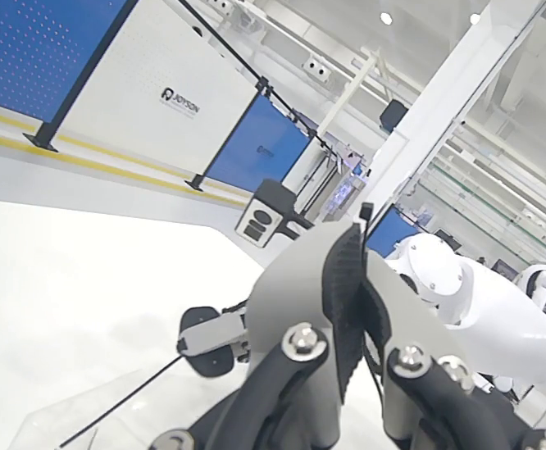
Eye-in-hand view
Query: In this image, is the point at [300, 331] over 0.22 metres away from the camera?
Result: no
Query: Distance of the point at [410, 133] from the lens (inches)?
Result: I'd estimate 154.9 inches.
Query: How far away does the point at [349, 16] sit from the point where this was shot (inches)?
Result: 222.7 inches or so.
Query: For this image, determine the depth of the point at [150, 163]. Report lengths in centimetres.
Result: The camera is 318.9 centimetres from the point at [150, 163].
